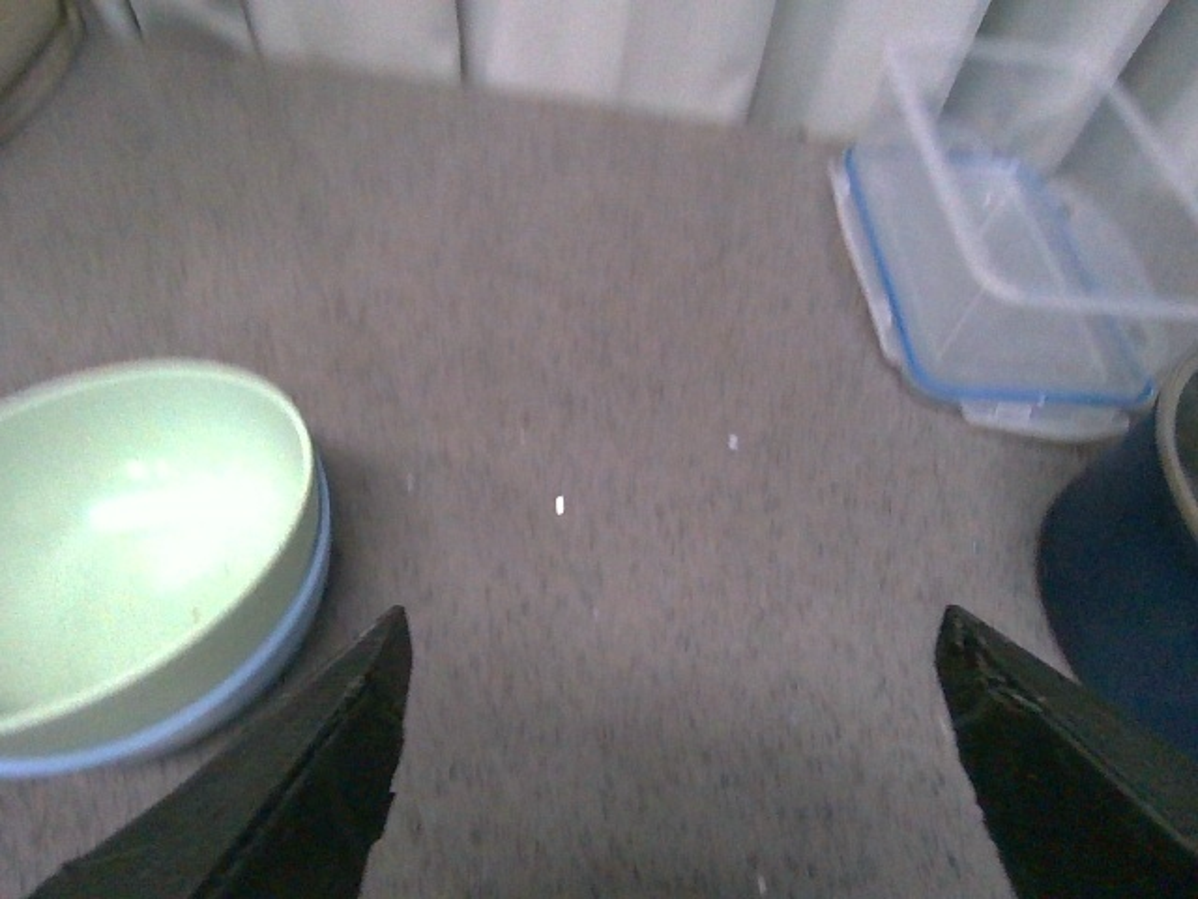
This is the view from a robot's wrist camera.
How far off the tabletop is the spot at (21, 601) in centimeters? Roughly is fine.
It's 4cm up.
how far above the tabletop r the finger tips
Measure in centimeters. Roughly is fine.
The tips are 19cm up.
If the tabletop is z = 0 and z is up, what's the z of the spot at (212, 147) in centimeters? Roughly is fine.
Its height is 4cm.
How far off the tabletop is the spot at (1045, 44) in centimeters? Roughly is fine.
It's 11cm up.
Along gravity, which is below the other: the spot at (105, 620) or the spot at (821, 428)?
The spot at (821, 428) is lower.
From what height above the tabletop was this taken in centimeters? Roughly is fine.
It's 28cm up.
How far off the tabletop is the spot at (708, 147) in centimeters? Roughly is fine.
It's 3cm up.
